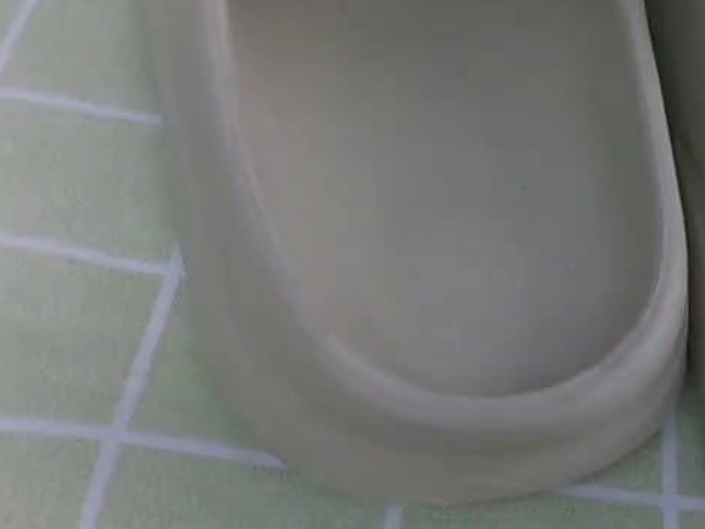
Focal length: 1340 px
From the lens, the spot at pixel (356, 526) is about 8.9 in away.
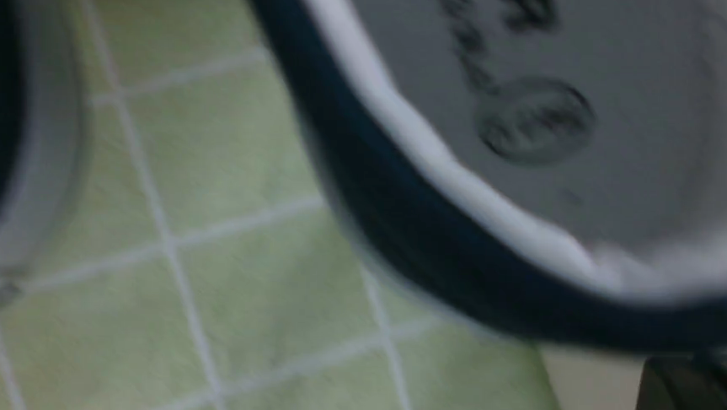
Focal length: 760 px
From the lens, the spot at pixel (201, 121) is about 8.1 in away.
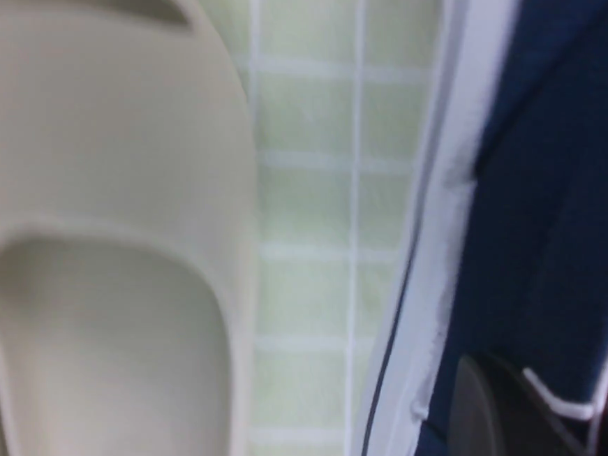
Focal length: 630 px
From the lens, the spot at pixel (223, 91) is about 9.2 in away.
